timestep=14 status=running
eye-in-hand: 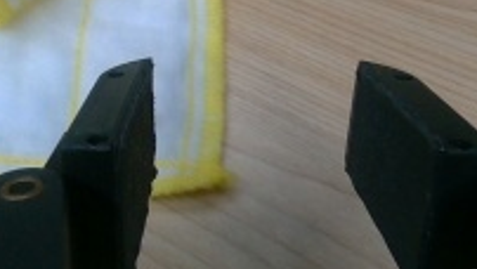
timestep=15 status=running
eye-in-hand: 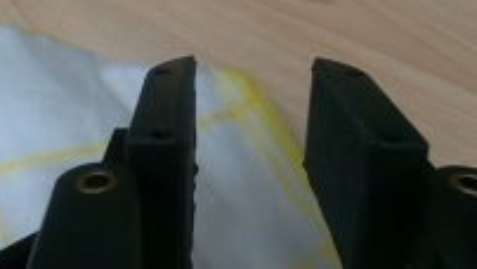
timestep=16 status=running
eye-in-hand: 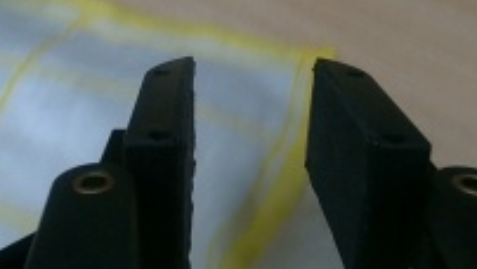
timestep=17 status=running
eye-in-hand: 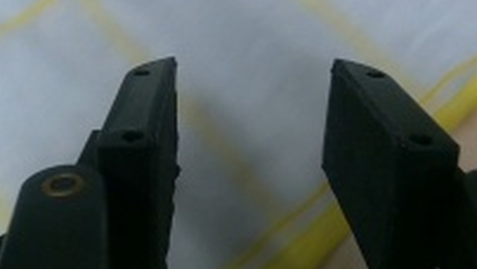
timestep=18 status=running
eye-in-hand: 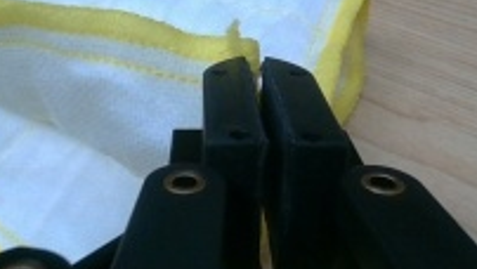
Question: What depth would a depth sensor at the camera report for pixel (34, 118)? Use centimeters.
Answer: about 15.7 cm

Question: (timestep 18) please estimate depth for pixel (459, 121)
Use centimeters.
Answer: about 17.3 cm

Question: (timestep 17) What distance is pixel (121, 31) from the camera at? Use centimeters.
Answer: about 17.5 cm

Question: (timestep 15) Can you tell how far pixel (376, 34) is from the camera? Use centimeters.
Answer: about 19.2 cm

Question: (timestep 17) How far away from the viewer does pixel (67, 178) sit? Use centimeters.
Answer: about 7.1 cm

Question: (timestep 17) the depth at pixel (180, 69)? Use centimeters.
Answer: about 17.0 cm

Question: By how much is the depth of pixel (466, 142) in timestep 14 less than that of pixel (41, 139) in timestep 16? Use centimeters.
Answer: 9.1 cm

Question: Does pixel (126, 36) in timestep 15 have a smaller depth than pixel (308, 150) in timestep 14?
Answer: no

